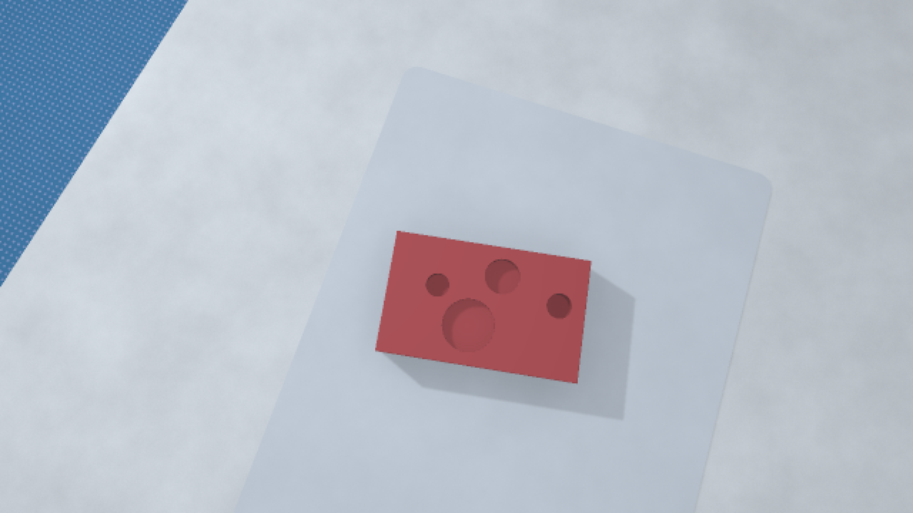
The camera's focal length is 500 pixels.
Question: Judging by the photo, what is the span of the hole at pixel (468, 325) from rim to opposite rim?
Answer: 3 cm

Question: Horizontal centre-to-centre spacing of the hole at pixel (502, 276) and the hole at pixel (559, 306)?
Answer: 4 cm

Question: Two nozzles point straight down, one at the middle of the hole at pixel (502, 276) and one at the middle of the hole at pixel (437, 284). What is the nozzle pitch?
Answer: 4 cm

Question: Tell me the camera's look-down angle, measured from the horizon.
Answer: 80 degrees

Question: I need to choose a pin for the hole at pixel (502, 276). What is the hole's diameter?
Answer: 2 cm

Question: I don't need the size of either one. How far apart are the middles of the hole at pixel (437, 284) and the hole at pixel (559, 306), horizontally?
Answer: 8 cm

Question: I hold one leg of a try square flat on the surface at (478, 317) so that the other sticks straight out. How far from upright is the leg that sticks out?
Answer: 0 degrees

